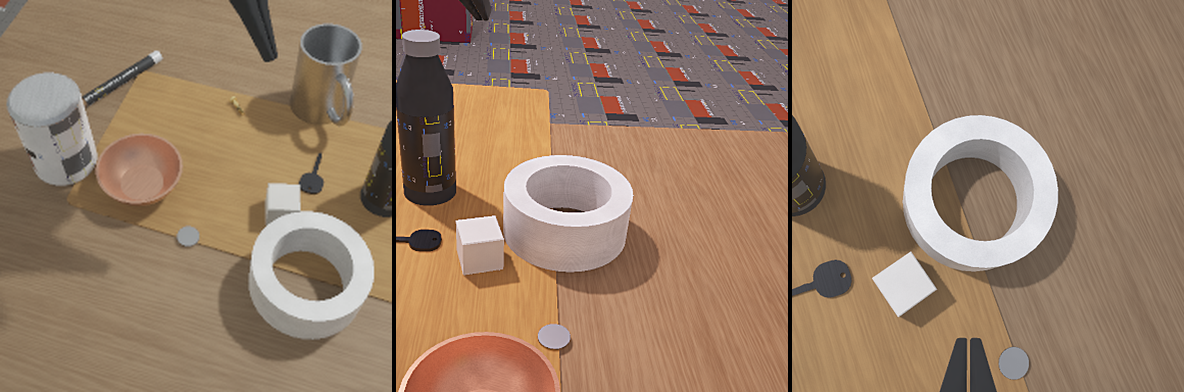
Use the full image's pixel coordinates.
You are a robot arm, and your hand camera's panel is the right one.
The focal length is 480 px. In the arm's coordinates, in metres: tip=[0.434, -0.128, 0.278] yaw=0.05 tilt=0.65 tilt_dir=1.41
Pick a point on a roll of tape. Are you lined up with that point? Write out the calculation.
Roll of tape: pixel (998, 151)
Spot straight below the gripper: (923, 319)
Gap right in the picture ≈ 0.051 m
Gap up in the picture ≈ 0.129 m
Picture right, in the arm's axes = (cos(yaw), sin(yaw)) = (cos(0.05), sin(0.05)) = (0.999, 0.050)
Picture up, in the arm's axes = (-sin(yaw), cos(yaw)) = (-0.050, 0.999)
Move = gap right * picture right + gap up * picture up = 0.051 * (0.999, 0.050) + 0.129 * (-0.050, 0.999) = (0.044, 0.131) m
New position = tip + move = (0.434, -0.128) + (0.044, 0.131) = (0.478, 0.003) m
Distance to move = sqrt(0.044^2 + 0.131^2) = 0.138 m
Lined up (within 0.02 m)? 0.138 >= 0.02, so no
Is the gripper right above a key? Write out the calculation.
Key: pixel (823, 282)
Spot straight below the gripper: (923, 319)
Gap right in the picture ≈ -0.076 m
Gap up in the picture ≈ 0.027 m
Picture right, in the arm's axes = (cos(yaw), sin(yaw)) = (cos(0.05), sin(0.05)) = (0.999, 0.050)
Picture up, in the arm's axes = (-sin(yaw), cos(yaw)) = (-0.050, 0.999)
Move = gap right * picture right + gap up * picture up = -0.076 * (0.999, 0.050) + 0.027 * (-0.050, 0.999) = (-0.077, 0.023) m
New position = tip + move = (0.434, -0.128) + (-0.077, 0.023) = (0.357, -0.105) m
Distance to move = sqrt((-0.077)^2 + 0.023^2) = 0.080 m
Lined up (within 0.02 m)? 0.080 >= 0.02, so no
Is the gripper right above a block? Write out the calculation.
Block: pixel (904, 283)
Spot straight below the gripper: (923, 319)
Gap right in the picture ≈ -0.017 m
Gap up in the picture ≈ 0.026 m
Picture right, in the arm's axes = (cos(yaw), sin(yaw)) = (cos(0.05), sin(0.05)) = (0.999, 0.050)
Picture up, in the arm's axes = (-sin(yaw), cos(yaw)) = (-0.050, 0.999)
Move = gap right * picture right + gap up * picture up = -0.017 * (0.999, 0.050) + 0.026 * (-0.050, 0.999) = (-0.018, 0.025) m
New position = tip + move = (0.434, -0.128) + (-0.018, 0.025) = (0.416, -0.103) m
Distance to move = sqrt((-0.018)^2 + 0.025^2) = 0.031 m
Lined up (within 0.02 m)? 0.031 >= 0.02, so no
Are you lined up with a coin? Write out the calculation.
Coin: pixel (1013, 363)
Spot straight below the gripper: (923, 319)
Gap right in the picture ≈ 0.071 m
Gap up in the picture ≈ -0.032 m
Picture right, in the arm's axes = (cos(yaw), sin(yaw)) = (cos(0.05), sin(0.05)) = (0.999, 0.050)
Picture up, in the arm's axes = (-sin(yaw), cos(yaw)) = (-0.050, 0.999)
Move = gap right * picture right + gap up * picture up = 0.071 * (0.999, 0.050) + (-0.032) * (-0.050, 0.999) = (0.073, -0.028) m
New position = tip + move = (0.434, -0.128) + (0.073, -0.028) = (0.507, -0.156) m
Distance to move = sqrt(0.073^2 + (-0.028)^2) = 0.078 m
Lined up (within 0.02 m)? 0.078 >= 0.02, so no
